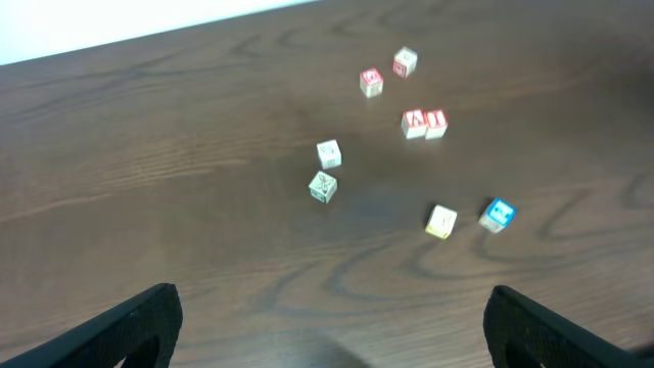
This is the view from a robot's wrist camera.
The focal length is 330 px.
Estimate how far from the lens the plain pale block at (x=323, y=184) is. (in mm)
Roughly 473 mm
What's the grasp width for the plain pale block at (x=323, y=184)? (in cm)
Roughly 3.6 cm
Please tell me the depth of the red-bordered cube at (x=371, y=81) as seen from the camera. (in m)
Roughly 0.550 m
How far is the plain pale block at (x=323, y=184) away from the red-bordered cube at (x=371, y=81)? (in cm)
Roughly 20.3 cm
